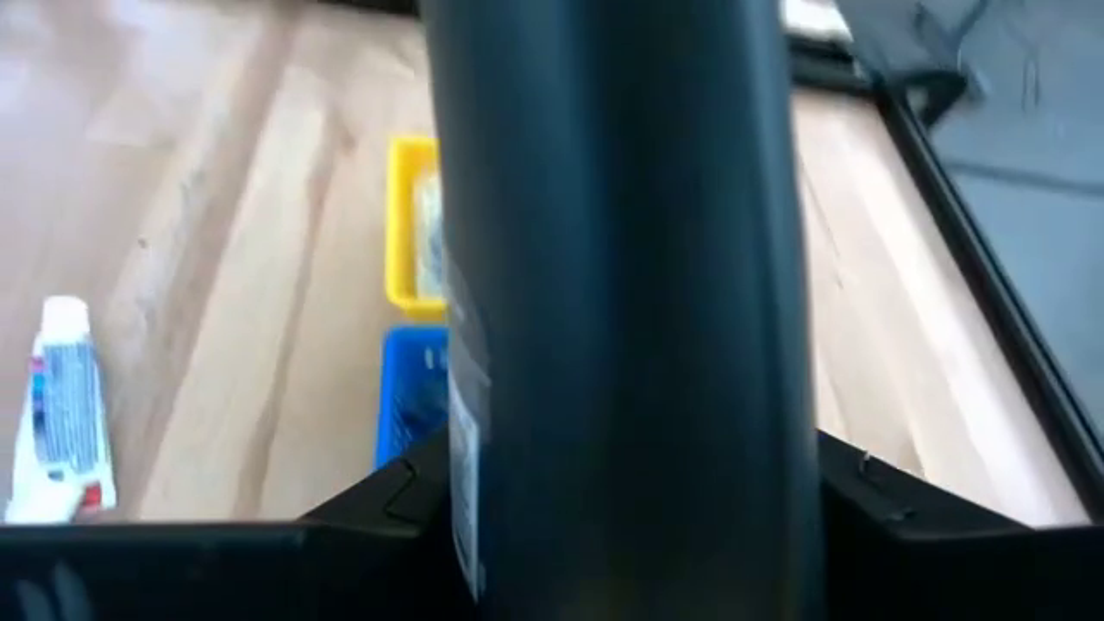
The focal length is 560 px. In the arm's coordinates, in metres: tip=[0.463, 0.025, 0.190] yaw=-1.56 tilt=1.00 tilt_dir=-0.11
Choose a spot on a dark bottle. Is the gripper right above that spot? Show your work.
Dark bottle: at (621, 226)
Where the gripper would land: (608, 410)
Gap right in the image ≈ -0.016 m (measured in the arm's xy plane; from this camera angle, the point appears right of the landing spot)
Gap up in the image ≈ -0.011 m (measured in the arm's xy plane; from this camera angle, the point appears above the landing spot)
Image right, in the arm's axes = (cos(yaw), sin(yaw)) = (cos(-1.56), sin(-1.56)) = (0.011, -1.000)
Image up, in the arm's axes = (-sin(yaw), cos(yaw)) = (1.000, 0.011)
Move = gap right × image right + gap up × image up = -0.016 × (0.011, -1.000) + (-0.011) × (1.000, 0.011) = (-0.011, 0.016) m
Target = tip + move = (0.463, 0.025) + (-0.011, 0.016) = (0.452, 0.041) m
Length of the move = √((-0.011)² + 0.016²) = 0.019 m
Lined up (within 0.02 m)? 0.019 < 0.02, so yes
